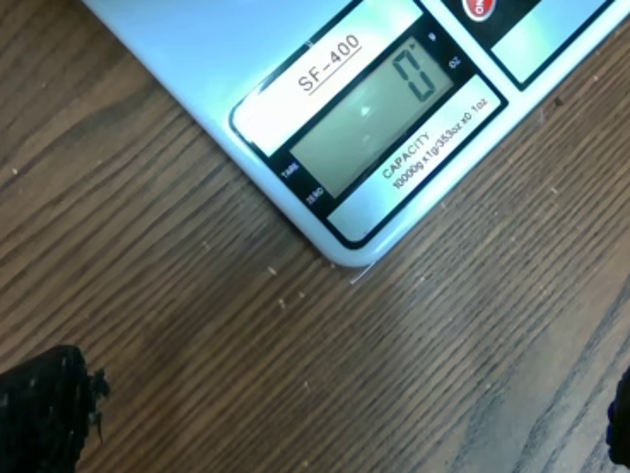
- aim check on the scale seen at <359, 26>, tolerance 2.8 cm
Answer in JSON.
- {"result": false}
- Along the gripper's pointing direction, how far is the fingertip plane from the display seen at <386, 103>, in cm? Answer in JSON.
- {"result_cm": 8.9}
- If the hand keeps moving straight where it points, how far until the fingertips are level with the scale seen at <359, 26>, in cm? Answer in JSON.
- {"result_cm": 9.8}
